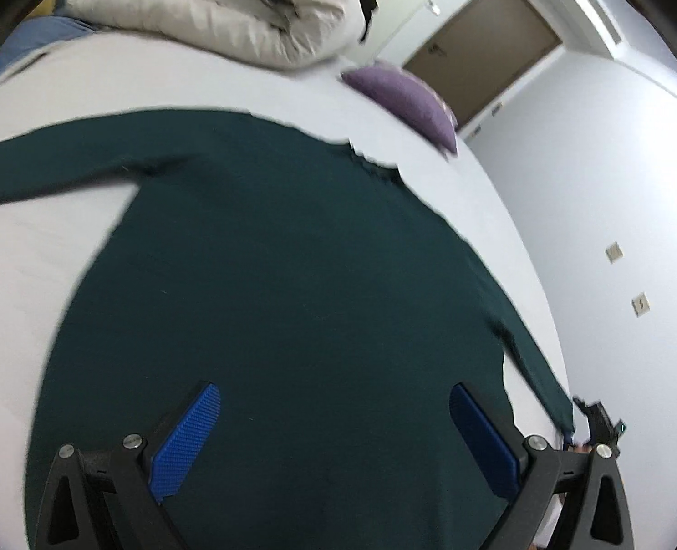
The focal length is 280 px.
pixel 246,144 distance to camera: 267 mm
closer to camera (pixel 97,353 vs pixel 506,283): pixel 97,353
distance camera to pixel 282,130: 326 mm
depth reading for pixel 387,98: 697 mm
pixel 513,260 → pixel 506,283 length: 153 mm
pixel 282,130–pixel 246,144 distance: 79 mm
